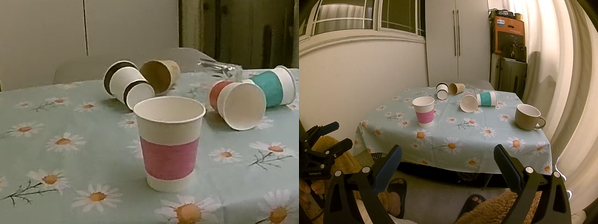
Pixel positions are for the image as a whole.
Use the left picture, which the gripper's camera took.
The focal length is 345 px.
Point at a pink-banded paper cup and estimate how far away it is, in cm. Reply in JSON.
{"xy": [169, 142], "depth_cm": 34.6}
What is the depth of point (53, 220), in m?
0.34
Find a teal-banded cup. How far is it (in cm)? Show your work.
Pixel: (272, 86)
Opposite edges: (266, 69), (284, 105)
Span in the image = √((284 − 266)² + (105 − 69)²) = 40 px
Actual span ≈ 7.0 cm
Distance = focal length × actual span / span in the image = 345 × 7.0 / 40 = 60.4 cm
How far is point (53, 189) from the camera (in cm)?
38.7
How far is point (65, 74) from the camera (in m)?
1.03
